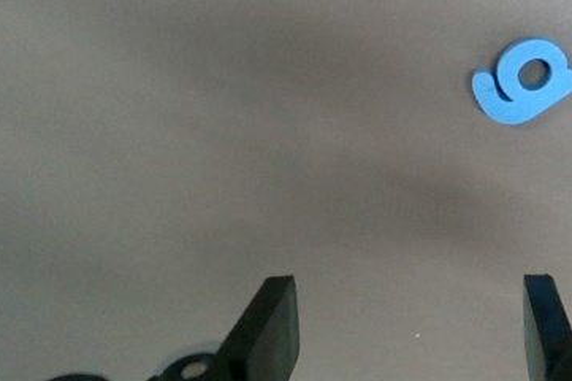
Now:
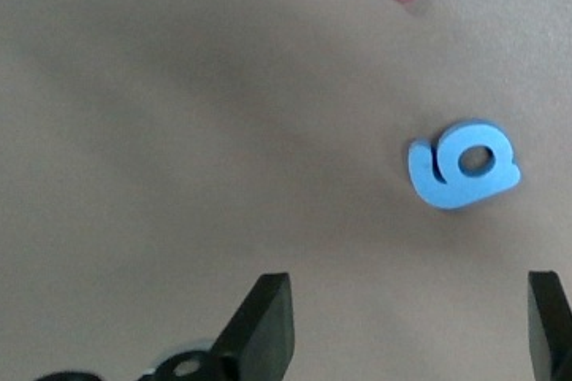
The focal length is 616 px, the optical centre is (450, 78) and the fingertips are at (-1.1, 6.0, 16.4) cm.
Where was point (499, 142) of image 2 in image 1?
[552, 52]
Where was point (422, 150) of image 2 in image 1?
[483, 76]
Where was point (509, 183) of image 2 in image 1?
[570, 88]
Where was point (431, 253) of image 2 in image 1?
[511, 170]
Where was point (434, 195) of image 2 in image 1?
[503, 114]
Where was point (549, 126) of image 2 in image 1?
out of view
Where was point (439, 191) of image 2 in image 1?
[507, 109]
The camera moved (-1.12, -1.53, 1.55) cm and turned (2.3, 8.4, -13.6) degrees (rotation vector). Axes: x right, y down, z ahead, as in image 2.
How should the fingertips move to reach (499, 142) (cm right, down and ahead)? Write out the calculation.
In image 1: (552, 52)
Lens distortion: small
With the camera's turn undone = (552, 52) rotated by (-2.3, -8.4, 13.6) degrees = (462, 91)
Disparity in y = 91 − 142 = -51 px
Pixels from centre = 91 − 78 = 13 px
Depth = (focal length × move down − pixels from centre × move ahead) / disparity = (616 × (-1.53) − 13 × 1.55) / (-51) = (-942.48 − 20.15) / (-51) = -962.63 / (-51) = 18.9 cm
Right of the camera = (x − centre x) × depth / focal length = (499 − 450) × 18.9 / 616 = 1.5 cm
Down from the camera = (y − centre y) × depth / focal length = (142 − 78) × 18.9 / 616 = 2.0 cm
From the fingertips = (right, down, depth) − fingertips = (1.5, 2.0, 18.9) − (-1.1, 6.0, 16.4) = (2.6, -4.0, 2.5) cm
Between the fingers? no
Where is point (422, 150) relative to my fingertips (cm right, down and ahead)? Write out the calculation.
In image 1: (483, 76)
Lens distortion: small
With the camera's turn undone = (483, 76) rotated by (-2.3, -8.4, 13.6) degrees = (390, 98)
Disparity in y = 98 − 150 = -52 px
Pixels from centre = 98 − 78 = 20 px
Depth = (focal length × move down − pixels from centre × move ahead) / disparity = (616 × (-1.53) − 20 × 1.55) / (-52) = (-942.48 − 31) / (-52) = -973.48 / (-52) = 18.7 cm
Right of the camera = (x − centre x) × depth / focal length = (422 − 450) × 18.7 / 616 = -0.9 cm
Down from the camera = (y − centre y) × depth / focal length = (150 − 78) × 18.7 / 616 = 2.2 cm
From the fingertips = (right, down, depth) − fingertips = (-0.9, 2.2, 18.7) − (-1.1, 6.0, 16.4) = (0.2, -3.8, 2.3) cm
Between the fingers? no
